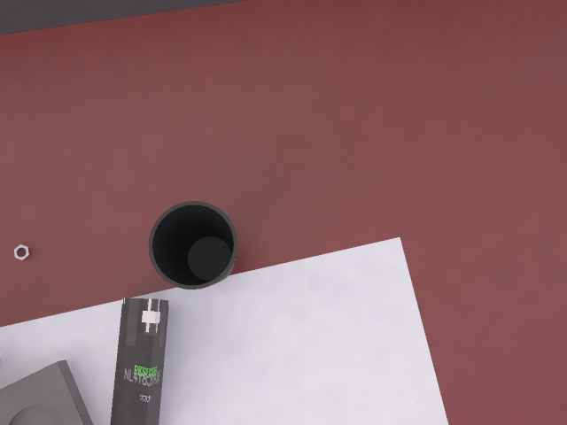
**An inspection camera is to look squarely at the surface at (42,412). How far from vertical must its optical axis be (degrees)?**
~0 deg

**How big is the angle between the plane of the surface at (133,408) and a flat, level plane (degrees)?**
~54 deg

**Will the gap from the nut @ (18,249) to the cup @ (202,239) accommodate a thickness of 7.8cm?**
yes

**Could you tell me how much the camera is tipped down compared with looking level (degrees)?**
~80 deg

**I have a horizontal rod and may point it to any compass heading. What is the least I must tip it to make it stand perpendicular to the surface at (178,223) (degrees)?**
~5 deg

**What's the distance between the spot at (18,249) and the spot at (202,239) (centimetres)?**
~17.0cm

